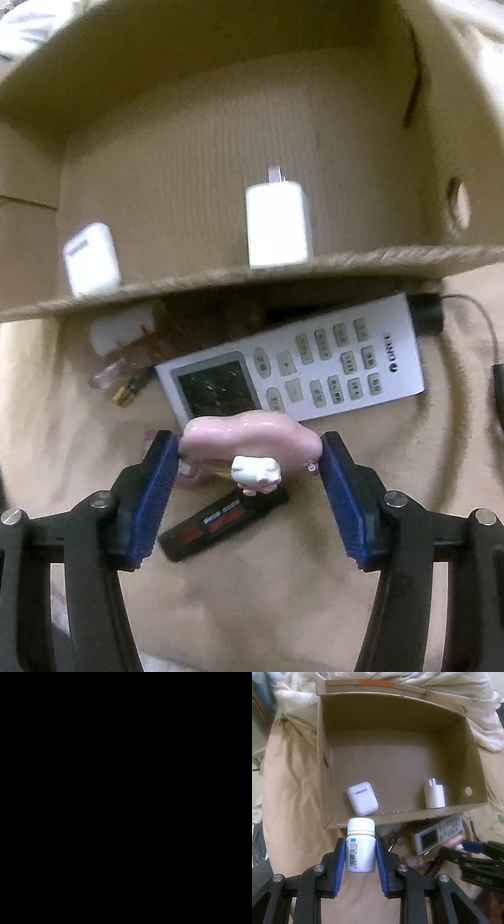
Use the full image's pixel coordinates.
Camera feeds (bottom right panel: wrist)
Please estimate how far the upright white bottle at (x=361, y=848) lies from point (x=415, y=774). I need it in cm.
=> 21.4
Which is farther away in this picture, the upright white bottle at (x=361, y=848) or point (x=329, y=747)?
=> point (x=329, y=747)
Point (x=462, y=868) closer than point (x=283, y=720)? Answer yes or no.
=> yes
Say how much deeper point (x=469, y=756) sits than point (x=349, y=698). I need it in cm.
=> 6.9
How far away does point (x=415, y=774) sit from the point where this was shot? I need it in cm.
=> 27.7
